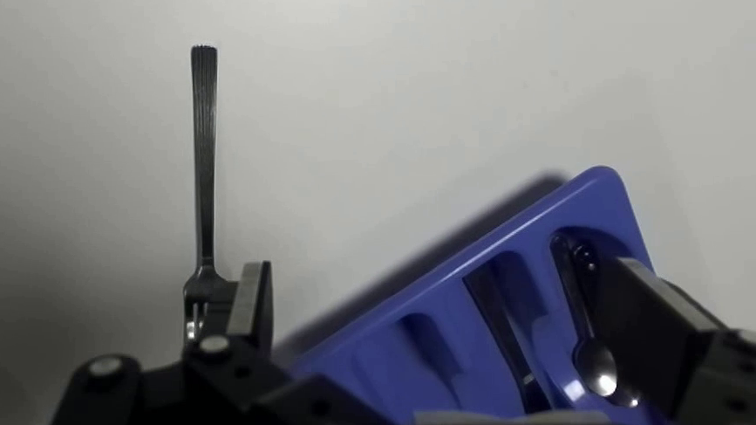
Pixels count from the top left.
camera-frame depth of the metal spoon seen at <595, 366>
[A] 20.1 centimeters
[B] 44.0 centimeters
[B] 44.0 centimeters
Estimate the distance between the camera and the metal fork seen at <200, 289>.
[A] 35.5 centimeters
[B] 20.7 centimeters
[A] 35.5 centimeters
